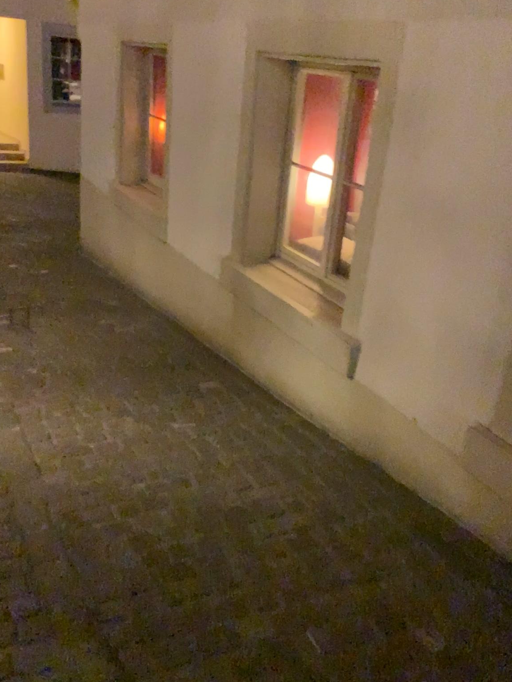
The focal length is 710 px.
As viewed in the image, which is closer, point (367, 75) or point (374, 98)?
point (374, 98)

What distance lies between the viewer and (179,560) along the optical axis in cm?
214

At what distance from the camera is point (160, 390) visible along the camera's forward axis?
3.52 metres

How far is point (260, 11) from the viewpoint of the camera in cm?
343

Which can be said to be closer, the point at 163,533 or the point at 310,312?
the point at 163,533

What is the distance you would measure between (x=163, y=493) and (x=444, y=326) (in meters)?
1.14

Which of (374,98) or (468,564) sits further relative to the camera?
(374,98)

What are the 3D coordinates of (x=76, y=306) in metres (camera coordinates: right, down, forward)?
(-1.23, -0.24, 4.95)

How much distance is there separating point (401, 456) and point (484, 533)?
0.46 meters

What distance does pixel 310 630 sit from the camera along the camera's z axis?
1835 millimetres

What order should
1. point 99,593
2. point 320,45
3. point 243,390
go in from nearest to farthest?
point 99,593
point 320,45
point 243,390

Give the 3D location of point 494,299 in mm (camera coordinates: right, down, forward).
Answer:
(729, -127, 2166)

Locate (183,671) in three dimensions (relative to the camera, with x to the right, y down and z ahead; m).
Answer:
(-0.18, 0.80, 1.70)

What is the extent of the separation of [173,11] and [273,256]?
177 centimetres

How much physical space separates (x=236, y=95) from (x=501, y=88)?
1.84m

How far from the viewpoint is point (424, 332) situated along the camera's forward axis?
2481 mm

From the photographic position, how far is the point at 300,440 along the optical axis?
9.84ft

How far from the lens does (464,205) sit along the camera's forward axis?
225 centimetres

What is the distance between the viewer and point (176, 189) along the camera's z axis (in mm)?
4553

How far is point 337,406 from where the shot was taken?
2.99 metres

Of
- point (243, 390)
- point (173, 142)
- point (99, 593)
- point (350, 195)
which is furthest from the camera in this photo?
point (173, 142)

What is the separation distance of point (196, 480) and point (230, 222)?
166 centimetres

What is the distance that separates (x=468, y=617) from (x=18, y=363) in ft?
9.06
